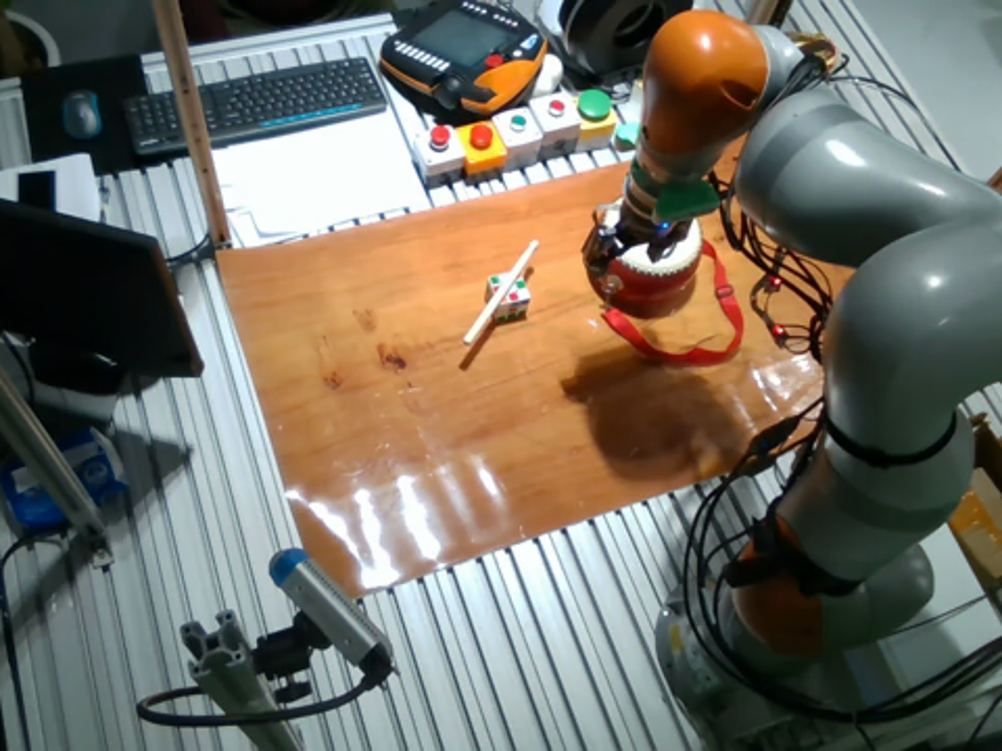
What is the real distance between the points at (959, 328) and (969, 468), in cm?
19.3
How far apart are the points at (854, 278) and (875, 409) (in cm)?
10.6
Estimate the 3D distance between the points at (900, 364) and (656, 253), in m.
0.653
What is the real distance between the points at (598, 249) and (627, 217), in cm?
5.9
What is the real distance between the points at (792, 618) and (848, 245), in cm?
37.1
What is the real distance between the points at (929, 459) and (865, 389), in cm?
10.7
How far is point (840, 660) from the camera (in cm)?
96.9
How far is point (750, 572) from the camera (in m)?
0.968
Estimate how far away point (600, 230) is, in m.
1.235
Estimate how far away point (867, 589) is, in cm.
91.4
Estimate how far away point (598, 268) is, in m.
1.306
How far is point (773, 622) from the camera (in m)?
0.952
